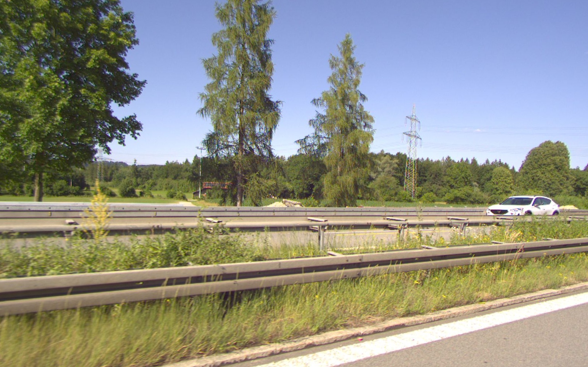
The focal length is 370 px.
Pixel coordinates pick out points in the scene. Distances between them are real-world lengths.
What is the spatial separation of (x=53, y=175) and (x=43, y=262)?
15395 millimetres

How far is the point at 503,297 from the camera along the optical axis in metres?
5.71

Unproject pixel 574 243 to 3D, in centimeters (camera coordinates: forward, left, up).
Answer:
(857, -618, -128)

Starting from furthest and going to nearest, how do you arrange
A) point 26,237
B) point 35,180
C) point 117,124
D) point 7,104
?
point 117,124
point 35,180
point 7,104
point 26,237

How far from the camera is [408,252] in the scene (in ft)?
18.1

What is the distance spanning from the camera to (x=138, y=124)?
1945cm

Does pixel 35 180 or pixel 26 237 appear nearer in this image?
pixel 26 237

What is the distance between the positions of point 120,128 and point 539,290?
60.1ft

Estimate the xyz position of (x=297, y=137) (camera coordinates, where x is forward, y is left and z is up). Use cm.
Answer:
(2878, -21, 335)

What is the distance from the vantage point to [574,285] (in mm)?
6873

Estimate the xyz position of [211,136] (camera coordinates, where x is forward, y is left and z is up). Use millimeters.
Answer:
(21361, 4709, 2584)

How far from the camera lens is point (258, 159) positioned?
24.1m

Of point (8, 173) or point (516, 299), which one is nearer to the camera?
point (516, 299)

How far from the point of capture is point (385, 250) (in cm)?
587

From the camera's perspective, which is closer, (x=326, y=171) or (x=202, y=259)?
(x=202, y=259)

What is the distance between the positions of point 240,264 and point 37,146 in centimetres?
1434

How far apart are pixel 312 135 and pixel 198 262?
2492cm

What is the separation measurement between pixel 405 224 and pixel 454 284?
8.45 feet

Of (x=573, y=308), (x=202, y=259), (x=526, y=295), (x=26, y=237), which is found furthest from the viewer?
(x=526, y=295)

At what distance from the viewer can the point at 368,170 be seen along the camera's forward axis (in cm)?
2735

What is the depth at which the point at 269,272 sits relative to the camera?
4347 millimetres

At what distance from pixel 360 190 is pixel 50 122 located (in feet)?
67.3

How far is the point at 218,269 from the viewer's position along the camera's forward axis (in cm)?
392
